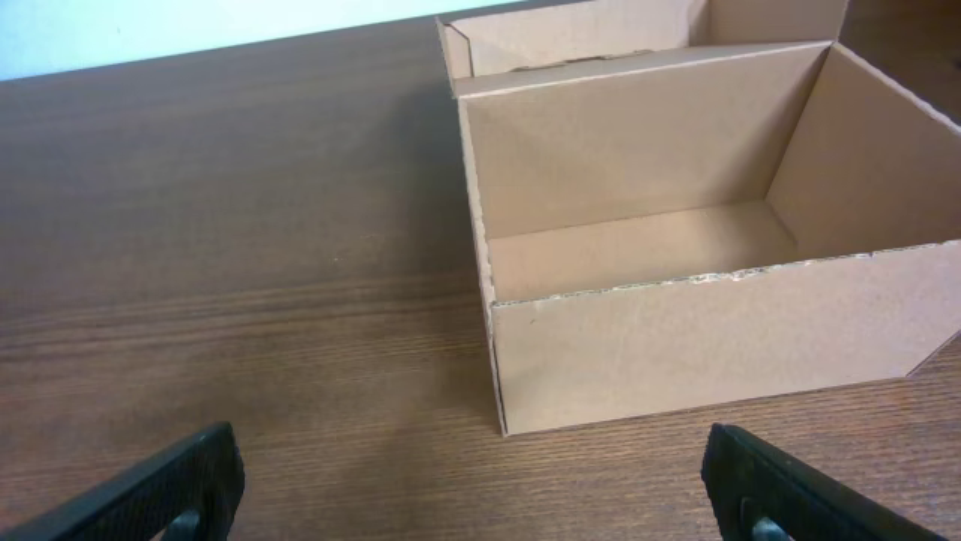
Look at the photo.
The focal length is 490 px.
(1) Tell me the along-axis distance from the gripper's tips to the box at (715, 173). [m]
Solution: Roughly 0.220 meters ahead of the tips.
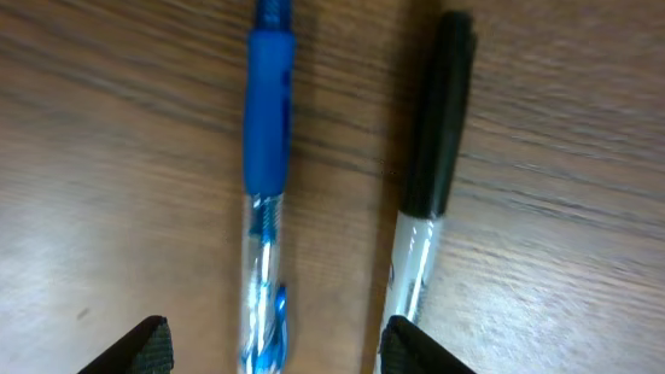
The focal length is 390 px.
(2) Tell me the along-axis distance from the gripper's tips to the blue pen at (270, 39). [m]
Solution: Roughly 0.026 meters ahead of the tips.
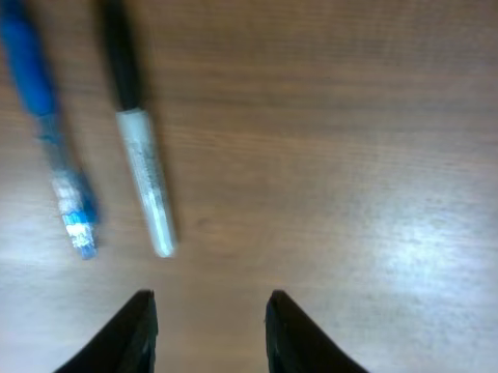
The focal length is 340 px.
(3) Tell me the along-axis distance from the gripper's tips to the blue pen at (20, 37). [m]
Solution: Roughly 0.088 meters ahead of the tips.
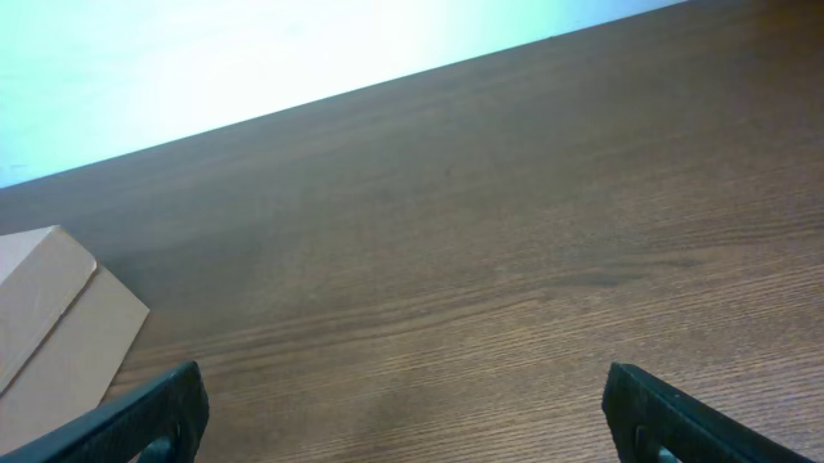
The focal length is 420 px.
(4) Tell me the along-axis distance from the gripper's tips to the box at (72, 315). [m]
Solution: Roughly 0.155 meters ahead of the tips.
